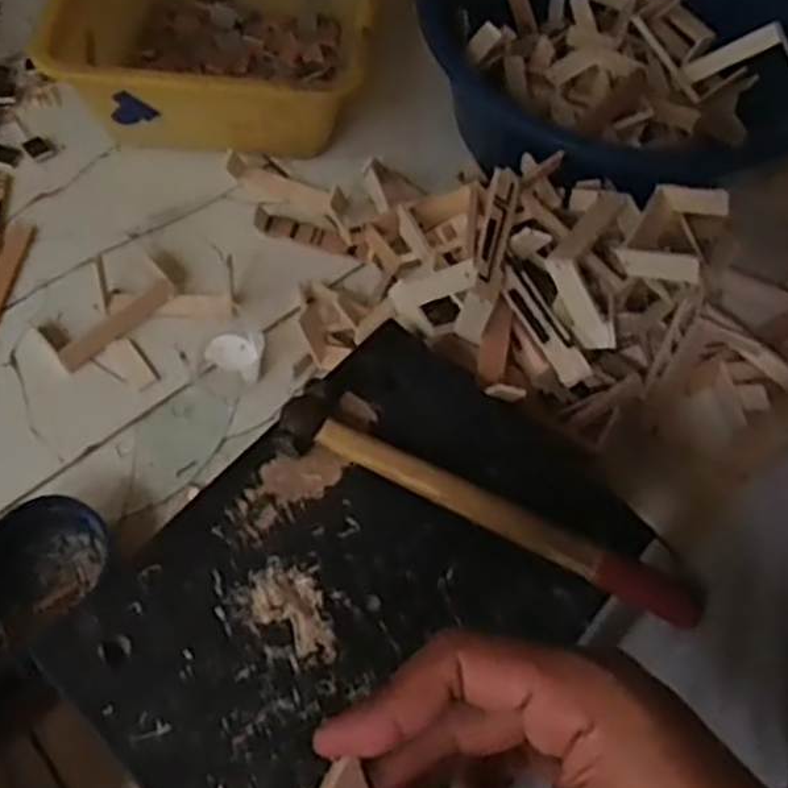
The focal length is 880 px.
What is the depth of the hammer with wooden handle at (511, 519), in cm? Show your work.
Edges: (285, 406), (694, 624)
True size ≈ 25.9 cm
Apparent size = √((694 - 285)² + (624 - 406)²) = 463 px
Distance from the camera = focal length × true size / apparent size = 880 × 25.9 / 463 = 49.2 cm
